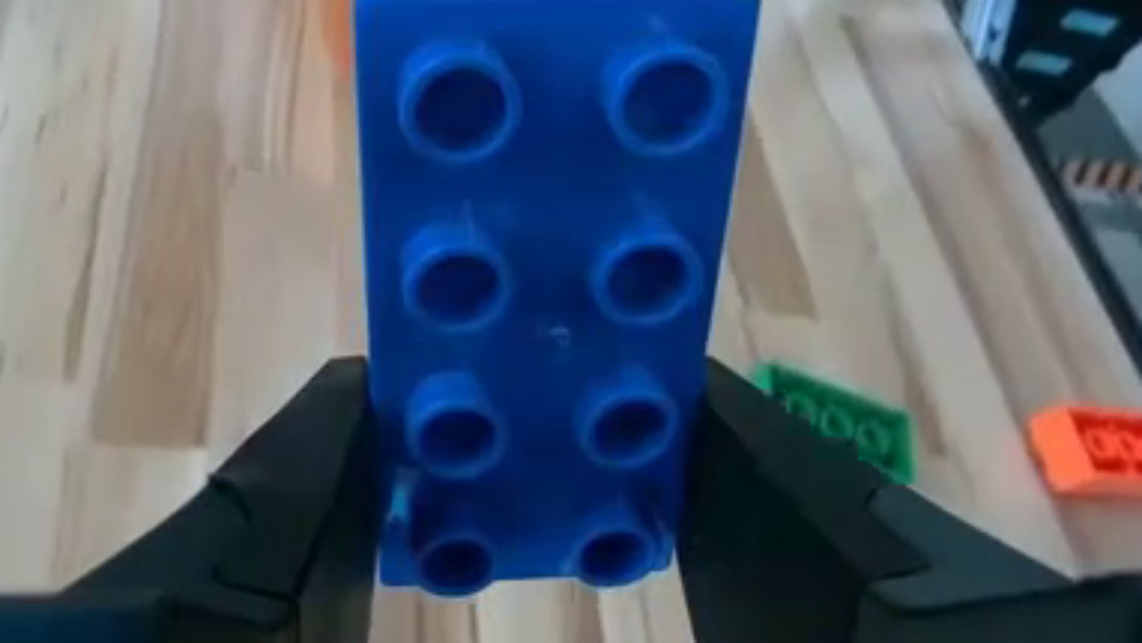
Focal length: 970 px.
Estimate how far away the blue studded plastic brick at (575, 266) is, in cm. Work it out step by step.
Actual span ≈ 3.2 cm
Edges: (366, 266), (718, 266)
Span in pixels = 718 − 366 = 352 px
Distance from the camera = focal length × actual span ÷ span in pixels = 970 × 3.2 ÷ 352 = 8.8 cm
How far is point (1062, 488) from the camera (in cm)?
41.3
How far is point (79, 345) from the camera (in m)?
0.326
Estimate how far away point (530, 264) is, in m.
0.086
